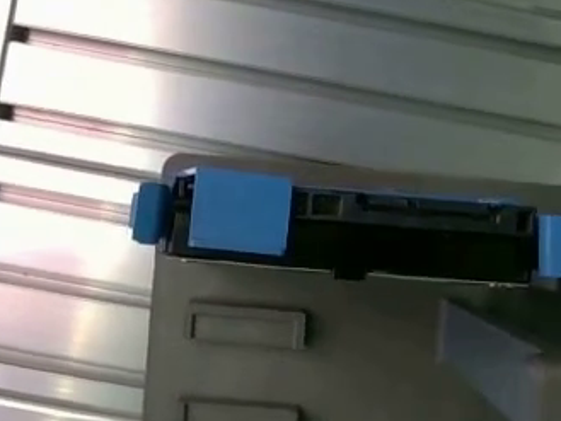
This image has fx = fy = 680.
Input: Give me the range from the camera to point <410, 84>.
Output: 337 mm
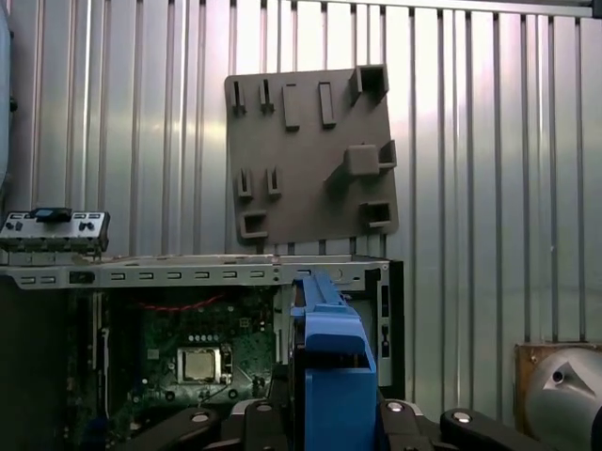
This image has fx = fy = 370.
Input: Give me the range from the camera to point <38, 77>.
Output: 461 mm
